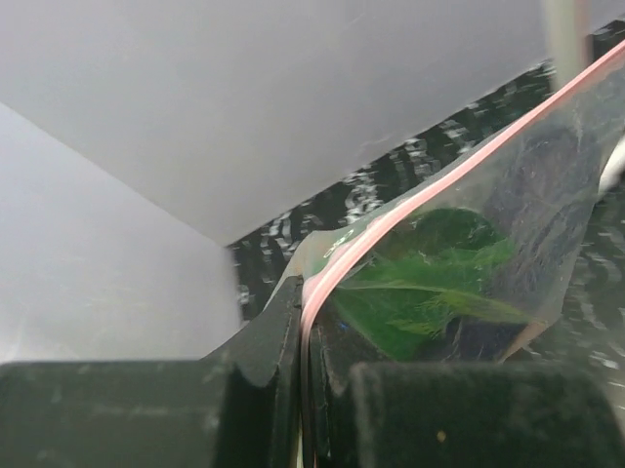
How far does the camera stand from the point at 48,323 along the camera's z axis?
443mm

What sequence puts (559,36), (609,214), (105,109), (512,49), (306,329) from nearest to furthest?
(306,329) < (559,36) < (609,214) < (105,109) < (512,49)

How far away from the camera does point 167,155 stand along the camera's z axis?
630 millimetres

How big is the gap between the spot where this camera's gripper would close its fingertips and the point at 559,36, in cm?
30.6

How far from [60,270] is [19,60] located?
0.822 feet

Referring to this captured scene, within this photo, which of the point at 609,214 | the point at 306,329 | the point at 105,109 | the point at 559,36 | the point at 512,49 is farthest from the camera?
the point at 512,49

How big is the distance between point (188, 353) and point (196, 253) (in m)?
0.190

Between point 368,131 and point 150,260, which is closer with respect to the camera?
point 150,260

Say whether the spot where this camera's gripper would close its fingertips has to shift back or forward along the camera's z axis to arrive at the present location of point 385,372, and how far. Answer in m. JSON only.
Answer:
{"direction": "back", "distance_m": 0.116}

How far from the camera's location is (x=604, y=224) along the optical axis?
0.478 m

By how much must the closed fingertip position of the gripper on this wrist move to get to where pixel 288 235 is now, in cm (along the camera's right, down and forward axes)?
(-3.9, -1.6, 59.1)

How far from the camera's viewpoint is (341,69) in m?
0.581

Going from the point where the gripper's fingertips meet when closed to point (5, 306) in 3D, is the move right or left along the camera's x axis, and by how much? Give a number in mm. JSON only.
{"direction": "left", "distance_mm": 302}

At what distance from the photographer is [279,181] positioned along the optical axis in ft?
2.345

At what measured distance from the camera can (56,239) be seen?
1.634 ft

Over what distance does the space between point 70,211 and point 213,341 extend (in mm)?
276

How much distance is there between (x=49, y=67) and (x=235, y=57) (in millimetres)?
223

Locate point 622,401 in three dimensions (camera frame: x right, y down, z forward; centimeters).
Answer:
(29.6, 16.0, 39.7)

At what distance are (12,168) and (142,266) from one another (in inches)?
7.83

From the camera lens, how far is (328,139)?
0.667 metres

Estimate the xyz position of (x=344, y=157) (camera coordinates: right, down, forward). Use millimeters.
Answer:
(52, -127, 702)

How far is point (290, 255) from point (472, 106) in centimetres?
37.6

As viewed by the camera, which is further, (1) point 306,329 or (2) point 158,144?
(2) point 158,144

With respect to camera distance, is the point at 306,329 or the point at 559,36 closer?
the point at 306,329

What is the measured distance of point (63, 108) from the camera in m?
0.544

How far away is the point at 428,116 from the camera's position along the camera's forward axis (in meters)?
0.669

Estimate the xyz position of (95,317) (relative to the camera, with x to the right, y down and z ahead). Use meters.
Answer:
(-0.257, 0.099, 0.494)
